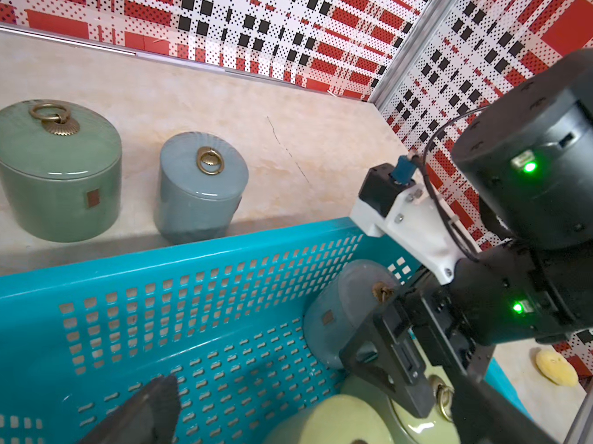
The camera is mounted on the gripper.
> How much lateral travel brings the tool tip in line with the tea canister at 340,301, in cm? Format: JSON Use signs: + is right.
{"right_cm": 2.3}
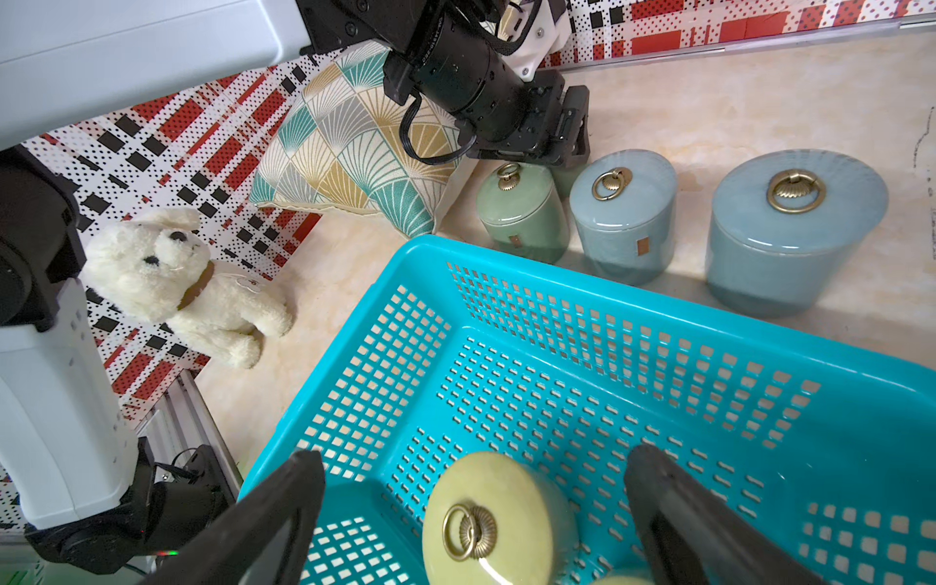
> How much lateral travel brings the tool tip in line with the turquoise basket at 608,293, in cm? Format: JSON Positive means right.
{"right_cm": 8.4}
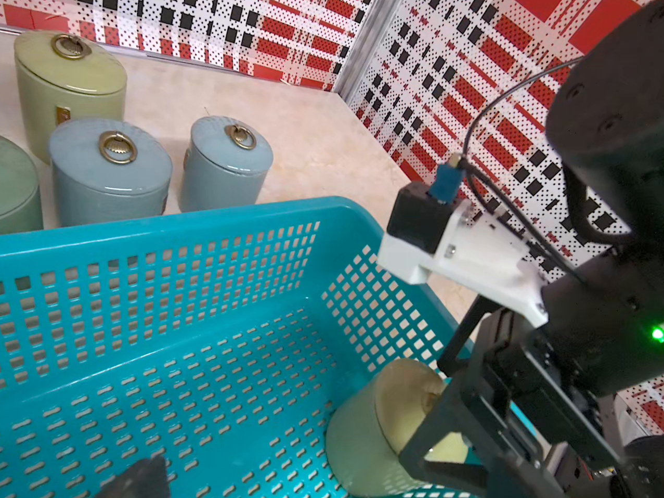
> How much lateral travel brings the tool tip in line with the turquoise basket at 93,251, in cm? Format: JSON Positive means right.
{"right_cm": -12.9}
